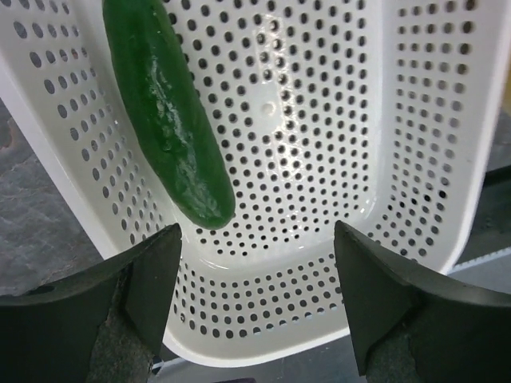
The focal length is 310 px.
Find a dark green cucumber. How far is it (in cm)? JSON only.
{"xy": [165, 111], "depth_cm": 17.7}
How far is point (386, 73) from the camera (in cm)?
23.8
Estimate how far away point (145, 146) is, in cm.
18.9
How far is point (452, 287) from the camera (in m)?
0.075
